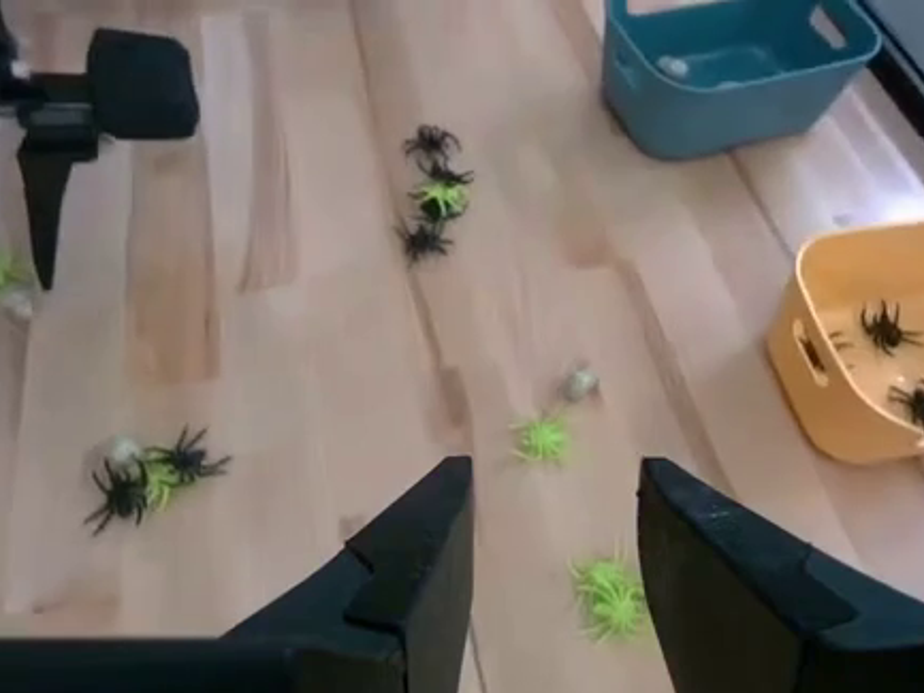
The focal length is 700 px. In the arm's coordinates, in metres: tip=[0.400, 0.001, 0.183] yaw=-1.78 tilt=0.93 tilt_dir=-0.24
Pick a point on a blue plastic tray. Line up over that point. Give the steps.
Blue plastic tray: at (733, 92)
Going straight down, the gripper lands at: (510, 683)
Gap right in the picture: about 0.118 m
Gap up in the picture: about 0.287 m
Picture right, in the arm's axes = (cos(yaw), sin(yaw)) = (cos(-1.78), sin(-1.78)) = (-0.208, -0.978)
Picture up, in the arm's axes = (-sin(yaw), cos(yaw)) = (0.978, -0.208)
Move = gap right * picture right + gap up * picture up = 0.118 * (-0.208, -0.978) + 0.287 * (0.978, -0.208) = (0.256, -0.175) m
Target = tip + move = (0.400, 0.001) + (0.256, -0.175) = (0.656, -0.174) m
Length of the move = sqrt(0.256^2 + (-0.175)^2) = 0.310 m
Lined up before the move (within 0.02 m)? 0.310 >= 0.02, so no
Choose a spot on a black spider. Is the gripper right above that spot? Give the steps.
Black spider: at (922, 401)
Going straight down, the gripper lands at: (510, 683)
Gap right in the picture: about 0.205 m
Gap up in the picture: about 0.130 m
Picture right, in the arm's axes = (cos(yaw), sin(yaw)) = (cos(-1.78), sin(-1.78)) = (-0.208, -0.978)
Picture up, in the arm's axes = (-sin(yaw), cos(yaw)) = (0.978, -0.208)
Move = gap right * picture right + gap up * picture up = 0.205 * (-0.208, -0.978) + 0.130 * (0.978, -0.208) = (0.085, -0.228) m
Target = tip + move = (0.400, 0.001) + (0.085, -0.228) = (0.485, -0.227) m
Length of the move = sqrt(0.085^2 + (-0.228)^2) = 0.243 m
Lined up (within 0.02 m)? 0.243 >= 0.02, so no
